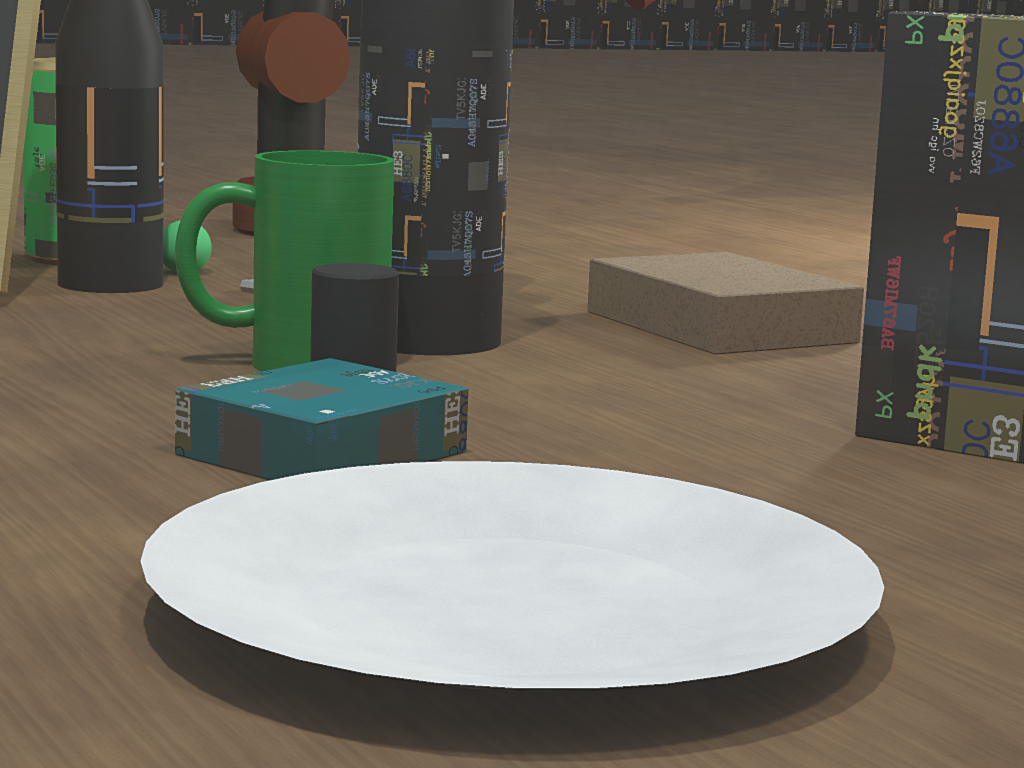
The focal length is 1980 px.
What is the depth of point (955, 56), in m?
0.803
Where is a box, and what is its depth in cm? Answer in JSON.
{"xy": [725, 302], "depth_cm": 101.2}
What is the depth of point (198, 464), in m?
0.766
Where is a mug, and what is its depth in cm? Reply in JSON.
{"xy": [293, 240], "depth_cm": 90.9}
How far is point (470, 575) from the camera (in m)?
0.631
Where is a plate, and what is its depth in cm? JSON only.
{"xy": [512, 575], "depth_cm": 63.2}
